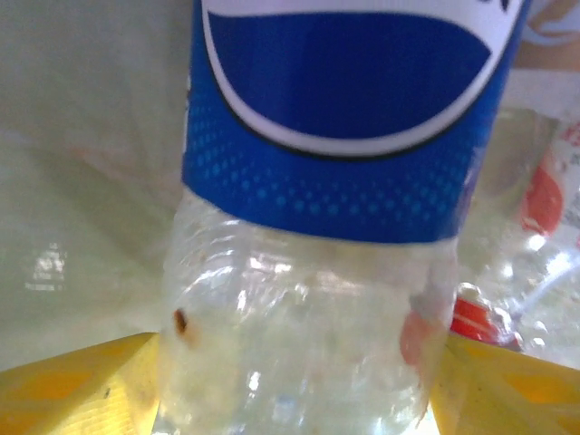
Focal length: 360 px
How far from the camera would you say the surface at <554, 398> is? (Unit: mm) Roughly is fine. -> About 63 mm.
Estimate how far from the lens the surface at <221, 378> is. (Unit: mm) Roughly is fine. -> About 82 mm.
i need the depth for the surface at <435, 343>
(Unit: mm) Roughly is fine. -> About 84 mm.
